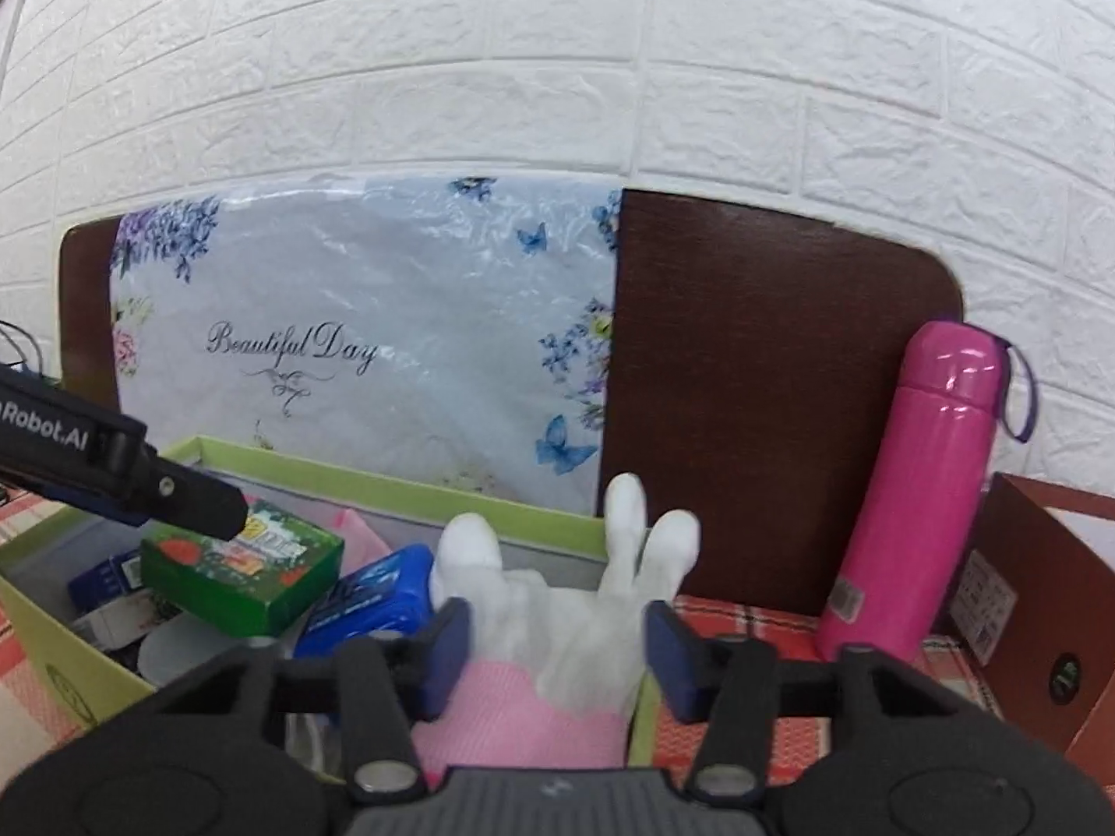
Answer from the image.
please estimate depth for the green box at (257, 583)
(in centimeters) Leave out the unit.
17.5

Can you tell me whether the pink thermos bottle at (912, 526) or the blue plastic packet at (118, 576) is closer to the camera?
blue plastic packet

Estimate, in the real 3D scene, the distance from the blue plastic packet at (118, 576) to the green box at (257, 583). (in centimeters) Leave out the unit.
9.0

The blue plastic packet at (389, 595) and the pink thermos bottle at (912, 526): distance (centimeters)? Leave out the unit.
24.6

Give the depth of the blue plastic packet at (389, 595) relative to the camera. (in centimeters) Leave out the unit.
19.3

